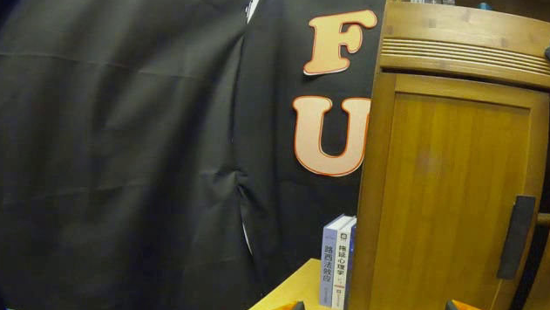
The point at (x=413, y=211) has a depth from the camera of 14.2 in.
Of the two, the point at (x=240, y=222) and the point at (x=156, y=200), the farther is the point at (x=240, y=222).
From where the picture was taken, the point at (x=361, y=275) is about 15.9 in away.
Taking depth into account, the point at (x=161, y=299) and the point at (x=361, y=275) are 33.7 in apart.
